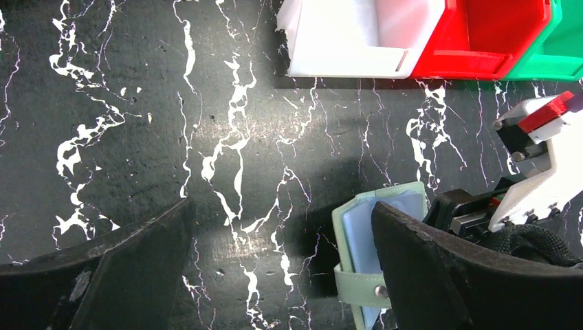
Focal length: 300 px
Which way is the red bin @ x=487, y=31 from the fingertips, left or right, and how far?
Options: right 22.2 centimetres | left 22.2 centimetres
right 22.2 centimetres
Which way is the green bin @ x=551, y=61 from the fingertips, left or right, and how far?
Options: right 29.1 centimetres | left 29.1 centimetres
right 29.1 centimetres
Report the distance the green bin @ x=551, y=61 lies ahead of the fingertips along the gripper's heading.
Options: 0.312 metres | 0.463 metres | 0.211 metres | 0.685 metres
0.211 metres
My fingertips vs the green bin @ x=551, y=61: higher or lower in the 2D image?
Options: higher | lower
lower
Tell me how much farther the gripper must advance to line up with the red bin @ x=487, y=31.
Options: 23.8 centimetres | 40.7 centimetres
23.8 centimetres
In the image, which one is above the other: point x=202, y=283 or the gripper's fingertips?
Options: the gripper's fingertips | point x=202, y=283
the gripper's fingertips
